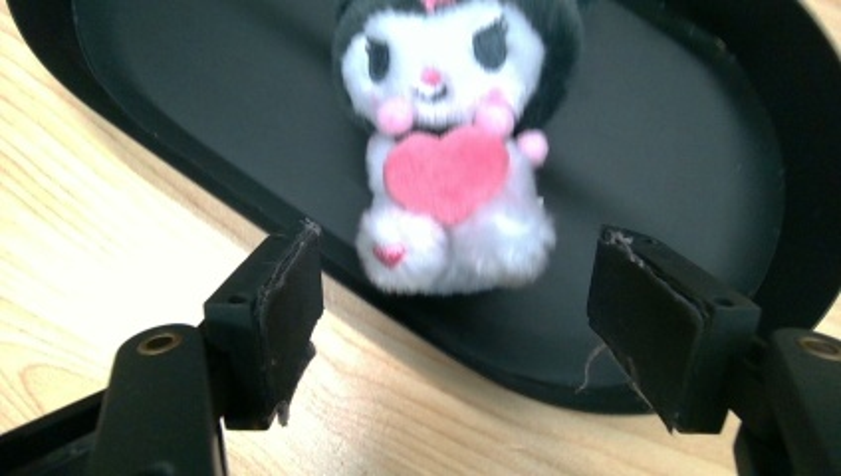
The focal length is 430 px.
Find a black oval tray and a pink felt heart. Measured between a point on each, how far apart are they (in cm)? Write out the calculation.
Black oval tray: at (693, 129), depth ≈ 15.9 cm
Pink felt heart: at (445, 173), depth ≈ 10.7 cm
Difference in the image plane ≈ 9.8 cm
Depth difference = 15.9 - 10.7 = 5.2 cm
Total distance = √(difference in the image plane² + depth difference²) = √(9.8² + 5.2²) = 11.1 cm
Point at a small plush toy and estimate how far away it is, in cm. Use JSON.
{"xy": [453, 66], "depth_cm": 11.2}
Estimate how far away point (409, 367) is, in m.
0.153
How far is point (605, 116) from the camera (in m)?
0.160
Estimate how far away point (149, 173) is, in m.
0.163
